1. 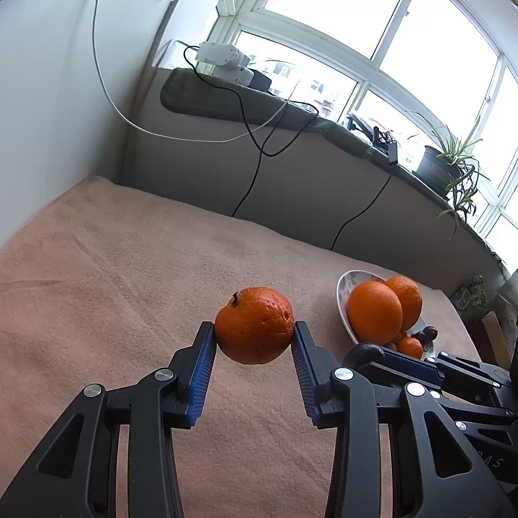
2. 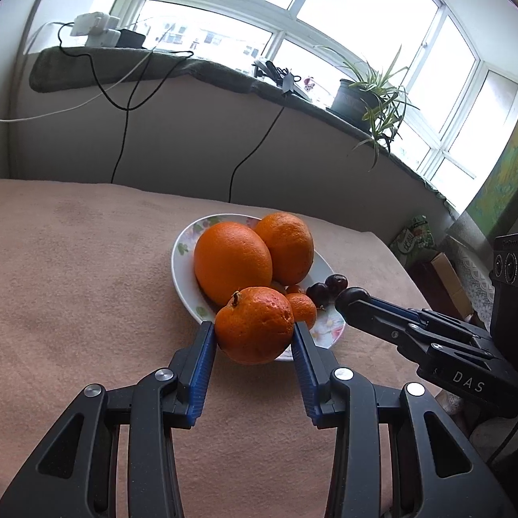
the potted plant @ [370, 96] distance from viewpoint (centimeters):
41.2
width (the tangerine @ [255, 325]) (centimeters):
3.8
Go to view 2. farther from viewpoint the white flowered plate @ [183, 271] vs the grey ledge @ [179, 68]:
grey ledge
